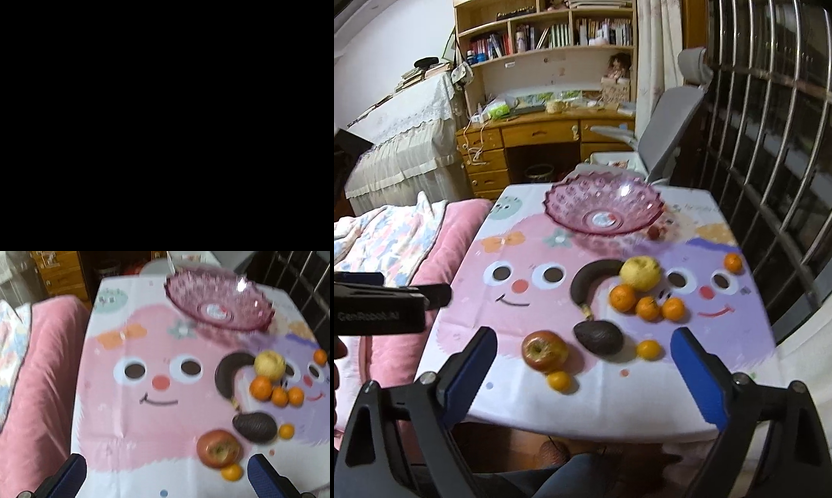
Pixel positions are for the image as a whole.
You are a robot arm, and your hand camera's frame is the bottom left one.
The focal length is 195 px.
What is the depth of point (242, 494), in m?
0.294
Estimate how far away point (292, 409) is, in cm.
36.3
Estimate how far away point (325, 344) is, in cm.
53.2
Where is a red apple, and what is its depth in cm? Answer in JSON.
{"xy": [218, 448], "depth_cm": 27.7}
